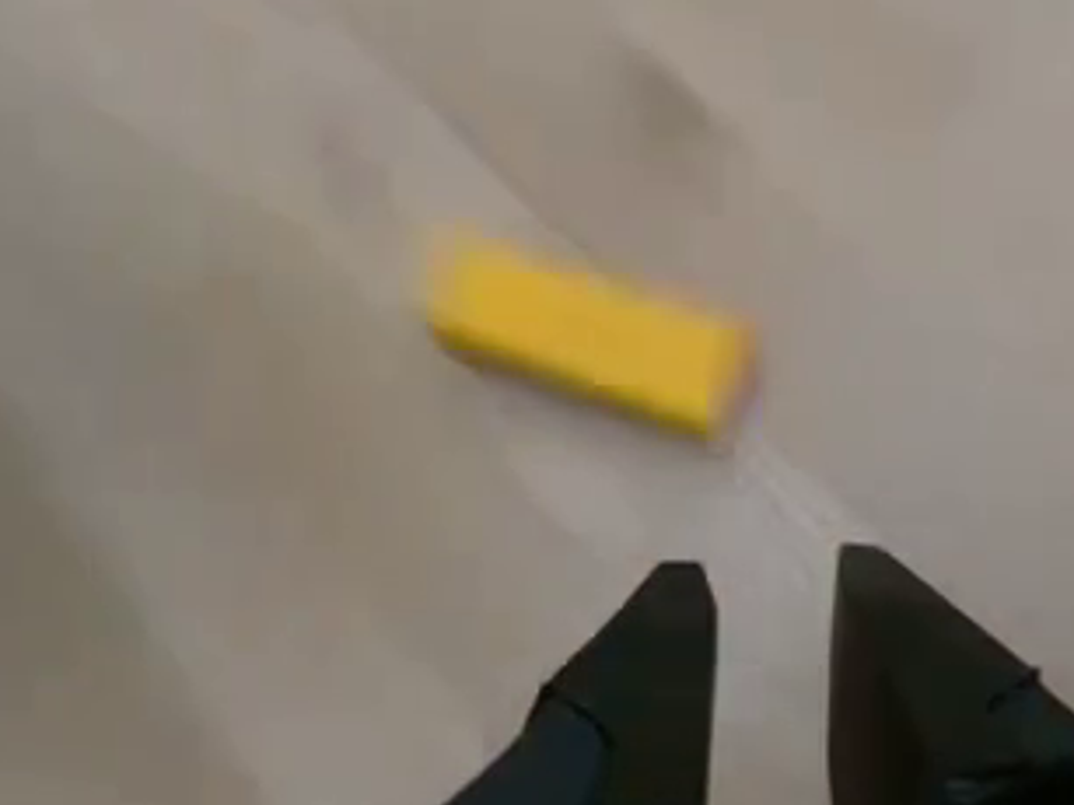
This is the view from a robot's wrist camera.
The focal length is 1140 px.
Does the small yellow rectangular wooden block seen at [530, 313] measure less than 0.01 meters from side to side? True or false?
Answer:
false
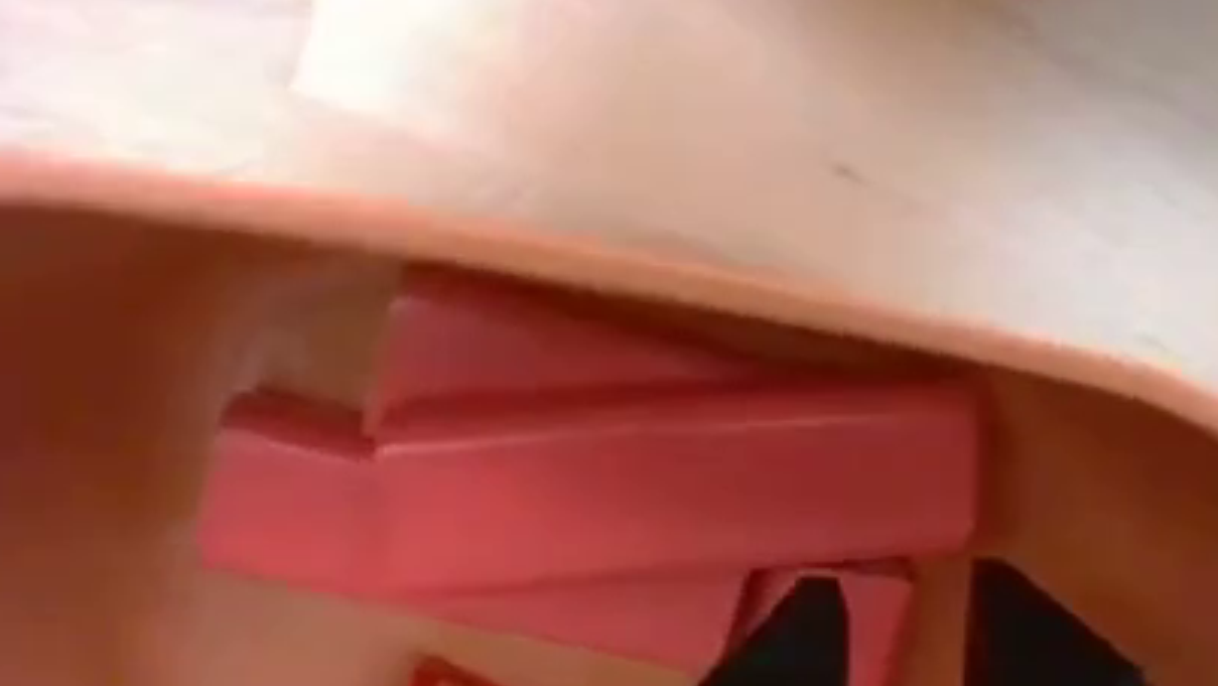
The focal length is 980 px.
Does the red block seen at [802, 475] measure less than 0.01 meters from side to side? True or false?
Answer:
false
